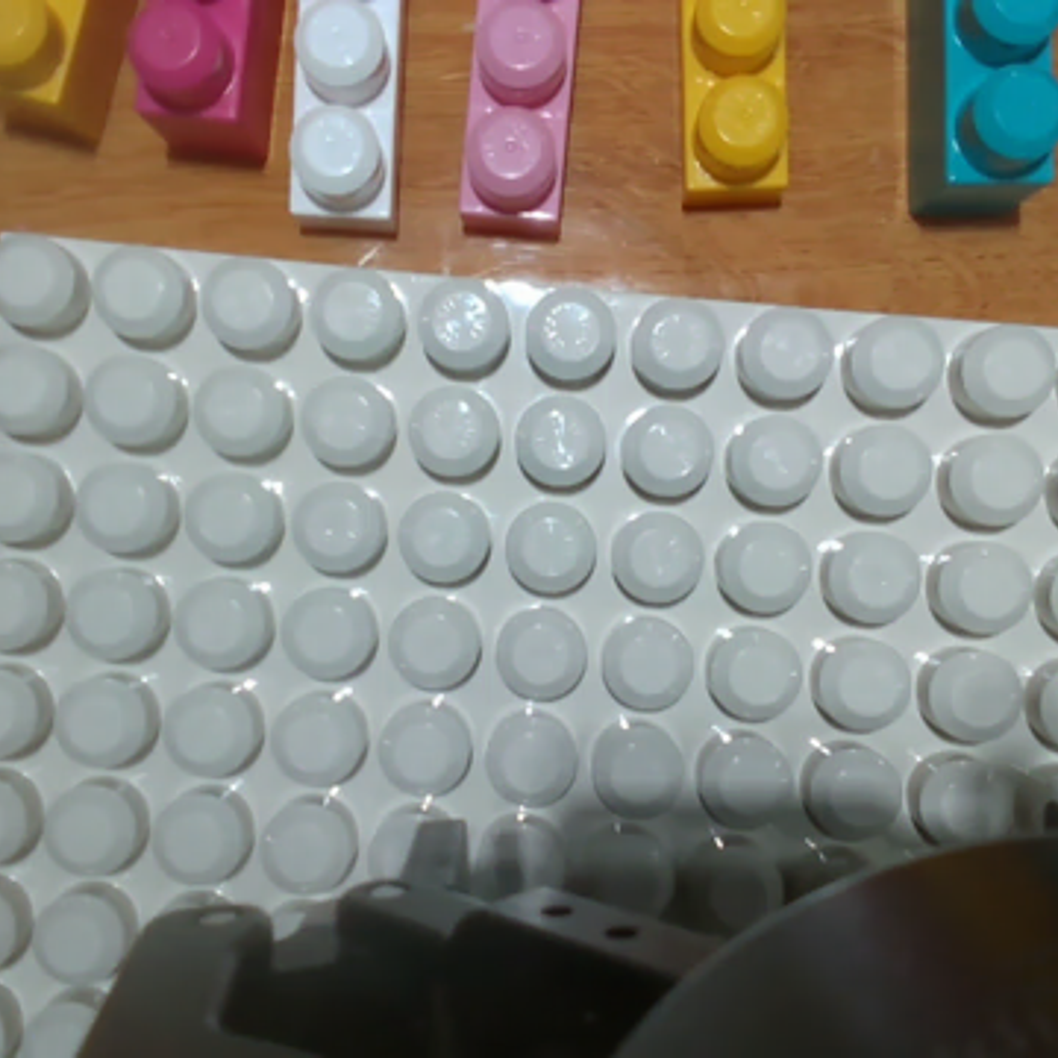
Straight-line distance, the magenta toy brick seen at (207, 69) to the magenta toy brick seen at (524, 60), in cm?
9.0 centimeters

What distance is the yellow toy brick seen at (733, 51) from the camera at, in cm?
39.0 centimeters

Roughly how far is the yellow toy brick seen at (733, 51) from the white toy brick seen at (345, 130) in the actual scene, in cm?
11.6 centimeters

